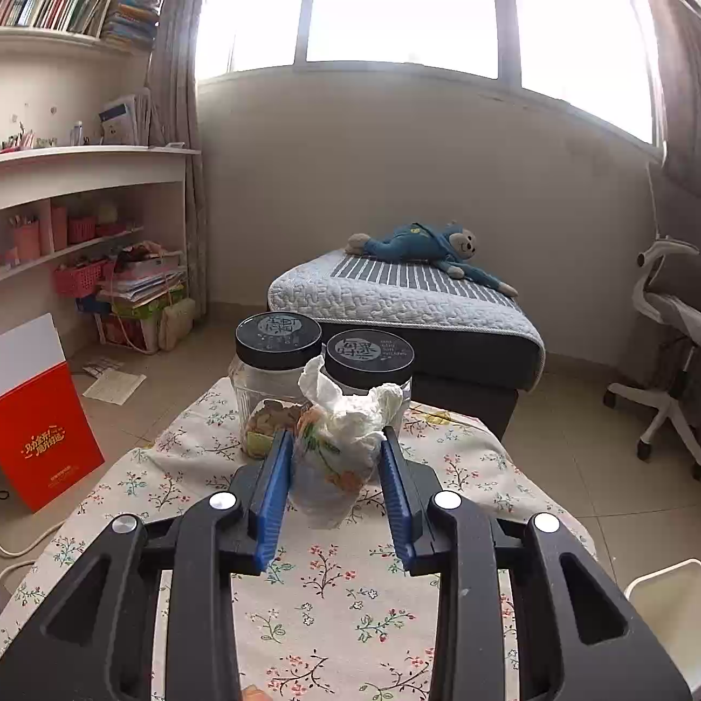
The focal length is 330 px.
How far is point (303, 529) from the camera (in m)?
0.310
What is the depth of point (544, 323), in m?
1.122
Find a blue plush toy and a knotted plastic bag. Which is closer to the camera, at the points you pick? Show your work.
Blue plush toy: at (448, 247), depth ~ 83.5 cm
Knotted plastic bag: at (340, 437), depth ~ 10.7 cm
Compare the depths: 10.7 < 83.5
Closer to the camera: knotted plastic bag
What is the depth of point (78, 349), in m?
1.088
